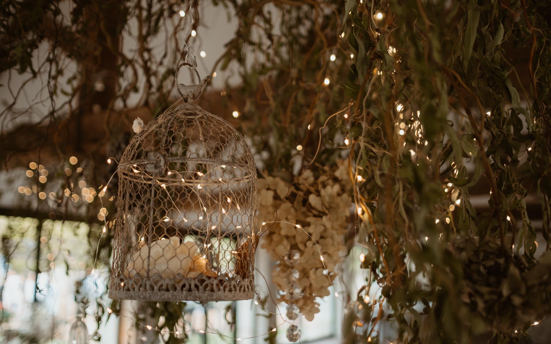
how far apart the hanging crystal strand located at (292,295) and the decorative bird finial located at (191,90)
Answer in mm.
Approximately 388 millimetres
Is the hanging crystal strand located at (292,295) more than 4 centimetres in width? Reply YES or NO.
NO
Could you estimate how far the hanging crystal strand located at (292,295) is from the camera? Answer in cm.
Approximately 102.3 centimetres
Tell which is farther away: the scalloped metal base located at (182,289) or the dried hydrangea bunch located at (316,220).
The dried hydrangea bunch
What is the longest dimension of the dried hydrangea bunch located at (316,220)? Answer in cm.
Approximately 26.0 centimetres
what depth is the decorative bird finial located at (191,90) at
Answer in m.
Approximately 0.909 metres
